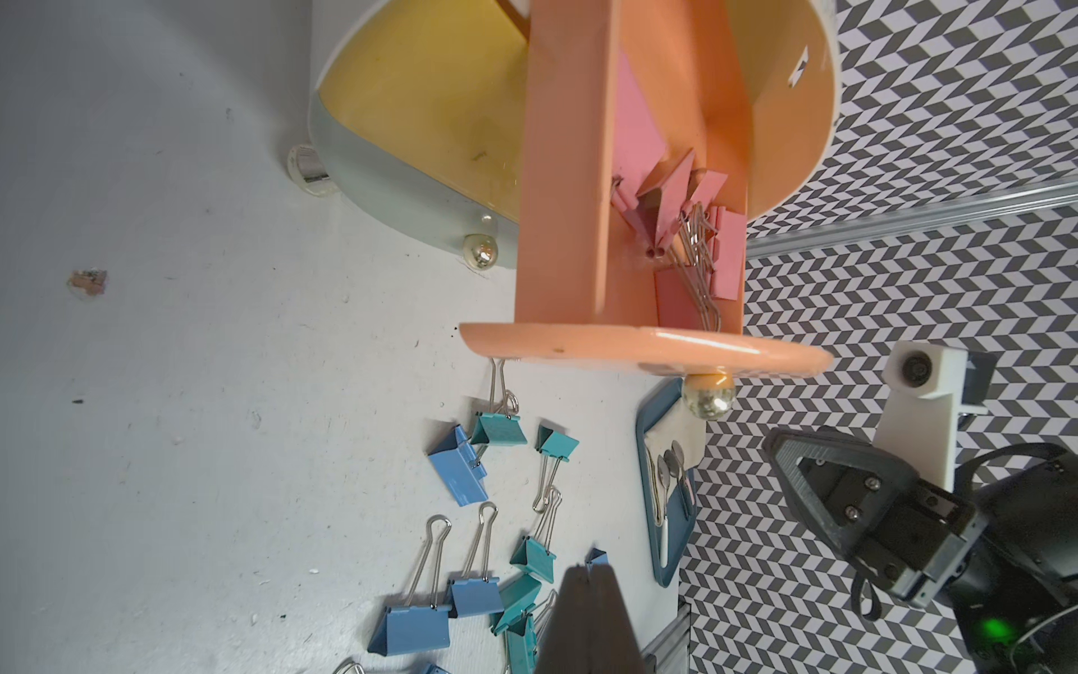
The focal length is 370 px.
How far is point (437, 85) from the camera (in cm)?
12.6
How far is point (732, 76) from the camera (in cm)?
22.5
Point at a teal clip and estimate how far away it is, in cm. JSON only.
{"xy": [522, 591], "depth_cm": 34.3}
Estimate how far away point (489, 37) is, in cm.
11.0
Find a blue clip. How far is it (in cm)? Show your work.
Position in the image: (455, 459)
Endpoints: (443, 439), (479, 501)
Apparent span = √((479 − 443)² + (501 − 439)²) = 72 px
Actual span ≈ 5.4 cm
Depth = focal length × actual span / apparent span = 370 × 5.4 / 72 = 27.8 cm
